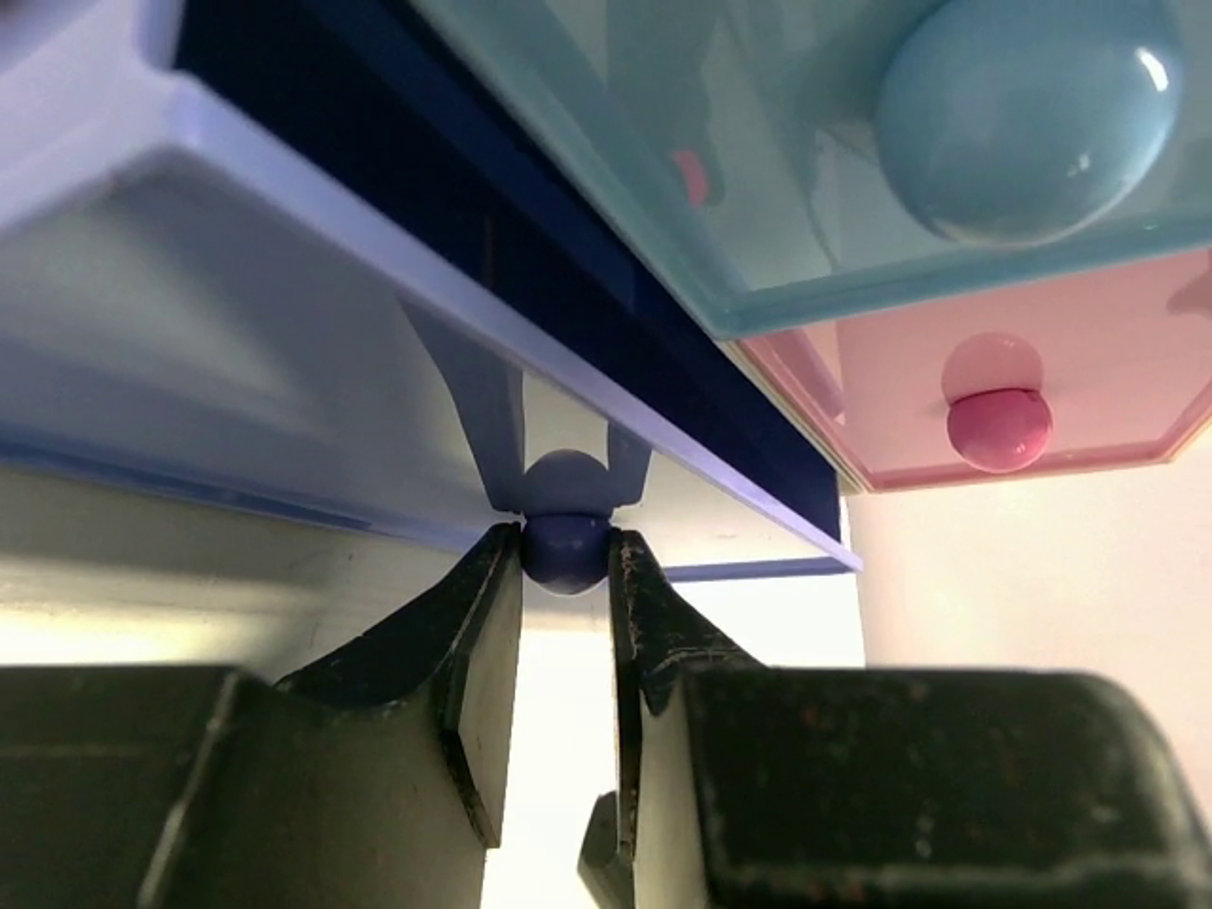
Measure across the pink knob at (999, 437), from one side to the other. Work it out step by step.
True size ≈ 1.7 cm
Edges: (999, 391), (999, 472)
Size in pixels = 472 - 391 = 81 px
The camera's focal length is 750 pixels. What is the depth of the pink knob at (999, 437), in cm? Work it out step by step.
Distance from the camera = focal length · true size / size in pixels = 750 · 1.7 / 81 = 15.7 cm
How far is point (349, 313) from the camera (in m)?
0.065
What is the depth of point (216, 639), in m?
0.118
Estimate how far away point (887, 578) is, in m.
0.772
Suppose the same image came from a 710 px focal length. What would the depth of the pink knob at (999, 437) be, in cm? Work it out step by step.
Distance from the camera = focal length · true size / size in pixels = 710 · 1.7 / 81 = 14.9 cm
